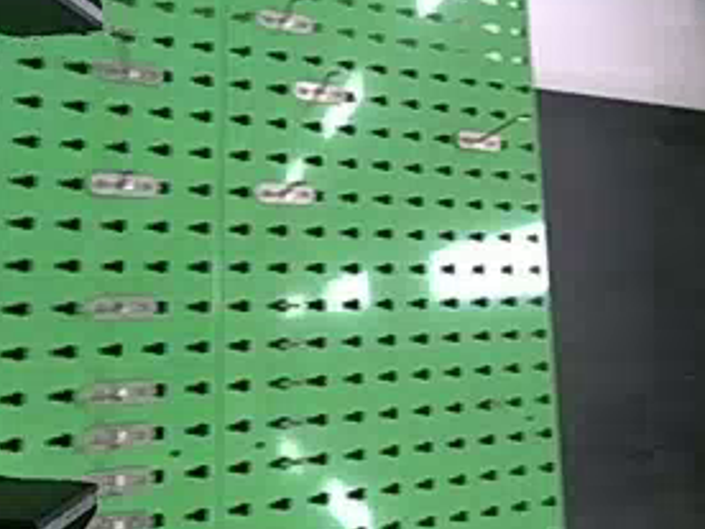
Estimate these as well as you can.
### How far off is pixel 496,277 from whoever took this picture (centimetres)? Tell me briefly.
82.6 centimetres, roughly.

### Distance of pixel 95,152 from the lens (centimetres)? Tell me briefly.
68.4 centimetres from the camera.

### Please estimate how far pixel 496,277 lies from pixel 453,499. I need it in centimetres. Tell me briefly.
Close to 32.3 centimetres.

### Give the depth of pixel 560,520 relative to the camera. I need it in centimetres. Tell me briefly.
Somewhere near 81.2 centimetres.

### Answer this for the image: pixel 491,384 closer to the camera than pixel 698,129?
Yep.

